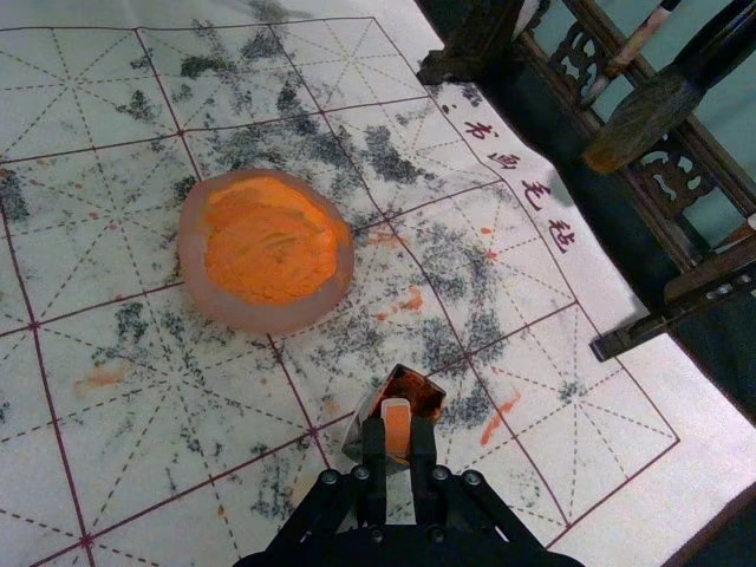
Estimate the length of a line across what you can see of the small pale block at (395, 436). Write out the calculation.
Real size ≈ 1.9 cm
Edge pixels: (395, 398), (395, 457)
Size in pixels = 457 − 398 = 59 px
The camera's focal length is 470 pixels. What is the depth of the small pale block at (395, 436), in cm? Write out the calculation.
Depth = focal length × real size / size in pixels = 470 × 1.9 / 59 = 15.1 cm
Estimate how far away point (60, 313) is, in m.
0.221
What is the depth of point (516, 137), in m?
0.375
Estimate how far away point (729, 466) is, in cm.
27.4
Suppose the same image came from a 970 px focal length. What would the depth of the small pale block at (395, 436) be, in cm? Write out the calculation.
Depth = focal length × real size / size in pixels = 970 × 1.9 / 59 = 31.2 cm
